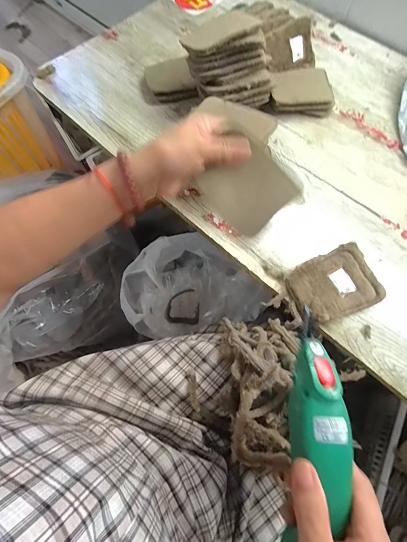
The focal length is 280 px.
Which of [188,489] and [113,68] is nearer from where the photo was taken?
[188,489]

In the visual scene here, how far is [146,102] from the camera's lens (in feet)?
1.771

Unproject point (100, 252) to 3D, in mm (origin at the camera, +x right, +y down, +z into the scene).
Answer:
(-268, -49, 721)

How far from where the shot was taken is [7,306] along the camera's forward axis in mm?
672

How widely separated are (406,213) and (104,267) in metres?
0.661

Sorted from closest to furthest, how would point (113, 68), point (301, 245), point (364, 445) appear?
point (301, 245), point (113, 68), point (364, 445)

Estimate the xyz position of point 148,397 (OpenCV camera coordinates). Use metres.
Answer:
(-0.073, 0.168, 0.369)

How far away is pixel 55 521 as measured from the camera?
0.158m

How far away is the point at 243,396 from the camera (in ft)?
0.960

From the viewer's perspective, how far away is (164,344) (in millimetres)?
393

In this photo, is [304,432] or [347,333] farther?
[347,333]

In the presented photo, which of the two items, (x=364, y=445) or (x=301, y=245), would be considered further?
(x=364, y=445)

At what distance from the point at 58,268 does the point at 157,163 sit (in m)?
0.550

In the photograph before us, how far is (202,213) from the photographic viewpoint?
0.454 m

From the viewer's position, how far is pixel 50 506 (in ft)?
0.531

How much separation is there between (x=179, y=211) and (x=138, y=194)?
0.171 meters

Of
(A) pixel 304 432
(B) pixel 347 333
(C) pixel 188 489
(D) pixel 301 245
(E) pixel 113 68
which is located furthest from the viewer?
(E) pixel 113 68

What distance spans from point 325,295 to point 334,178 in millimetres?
225

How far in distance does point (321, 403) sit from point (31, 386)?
0.331m

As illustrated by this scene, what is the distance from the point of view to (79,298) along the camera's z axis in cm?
72.7

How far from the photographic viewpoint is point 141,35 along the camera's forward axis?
0.610m

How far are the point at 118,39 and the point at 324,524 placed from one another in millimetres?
855

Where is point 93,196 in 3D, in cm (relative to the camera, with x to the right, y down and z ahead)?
(-10.8, -7.3, 27.1)
